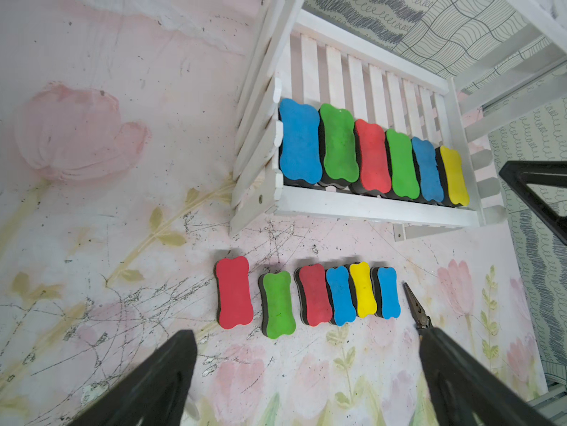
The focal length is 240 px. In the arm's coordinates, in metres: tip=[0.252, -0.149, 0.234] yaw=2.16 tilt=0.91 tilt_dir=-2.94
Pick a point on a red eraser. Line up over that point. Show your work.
Red eraser: at (236, 309)
Where the gripper would land: (229, 316)
Offset right in the picture: about 0.006 m
Offset up in the picture: about 0.006 m
Picture right, in the arm's axes = (cos(yaw), sin(yaw)) = (cos(2.16), sin(2.16)) = (-0.556, 0.831)
Picture up, in the arm's axes = (-sin(yaw), cos(yaw)) = (-0.831, -0.556)
Move = offset right * picture right + offset up * picture up = 0.006 * (-0.556, 0.831) + 0.006 * (-0.831, -0.556) = (-0.008, 0.002) m
Goal = tip + move = (0.252, -0.149) + (-0.008, 0.002) = (0.244, -0.147) m
Distance to move = sqrt((-0.008)^2 + 0.002^2) = 0.008 m
Lined up to begin with (within 0.02 m)? 0.008 < 0.02, so yes
